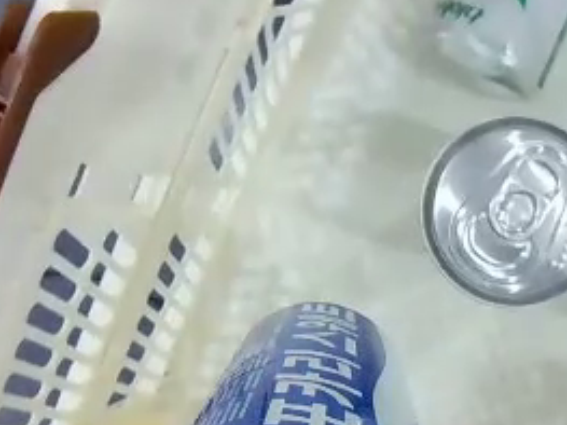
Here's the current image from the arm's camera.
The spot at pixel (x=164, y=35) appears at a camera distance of 21.5 cm.
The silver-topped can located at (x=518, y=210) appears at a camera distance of 20.3 cm.
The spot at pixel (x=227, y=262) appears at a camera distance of 35.5 cm.
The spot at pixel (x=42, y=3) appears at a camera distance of 16.6 cm.
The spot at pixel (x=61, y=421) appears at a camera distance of 26.0 cm.
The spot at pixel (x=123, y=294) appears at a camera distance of 26.6 cm.
